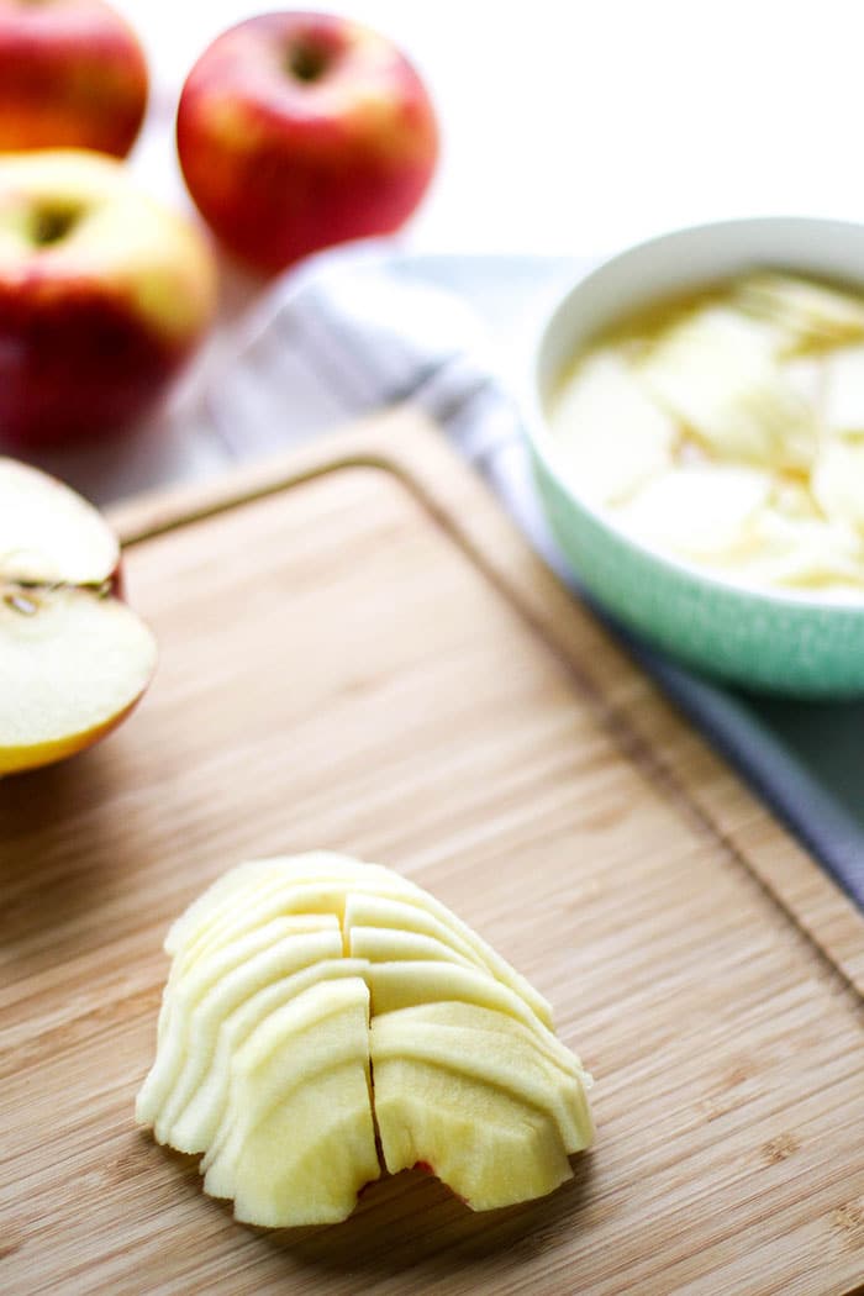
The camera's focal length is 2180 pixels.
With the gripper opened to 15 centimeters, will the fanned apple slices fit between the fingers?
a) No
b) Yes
b
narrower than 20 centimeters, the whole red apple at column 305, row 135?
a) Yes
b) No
a
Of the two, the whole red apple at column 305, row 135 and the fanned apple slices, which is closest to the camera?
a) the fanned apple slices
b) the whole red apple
a
